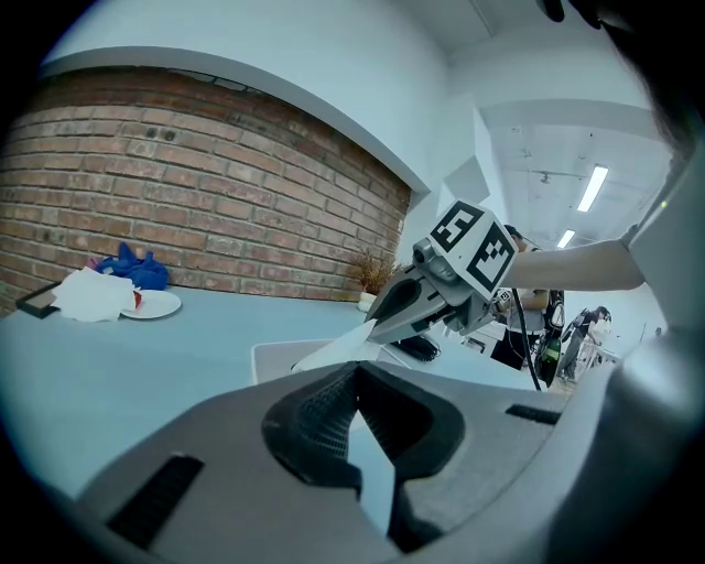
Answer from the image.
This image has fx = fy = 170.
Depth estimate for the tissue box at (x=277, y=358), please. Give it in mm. 184 mm.
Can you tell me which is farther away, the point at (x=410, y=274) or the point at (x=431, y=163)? The point at (x=431, y=163).
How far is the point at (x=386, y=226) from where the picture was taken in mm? 833 mm.
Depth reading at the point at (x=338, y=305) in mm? 695 mm.
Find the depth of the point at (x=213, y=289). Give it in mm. 441 mm.
